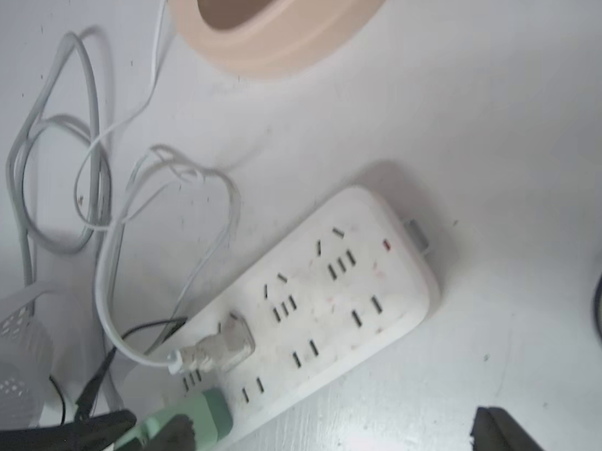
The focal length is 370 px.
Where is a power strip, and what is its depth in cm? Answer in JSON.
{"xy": [341, 289], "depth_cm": 18.2}
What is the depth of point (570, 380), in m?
0.156
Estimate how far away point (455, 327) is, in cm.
17.9
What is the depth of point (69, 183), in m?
0.355
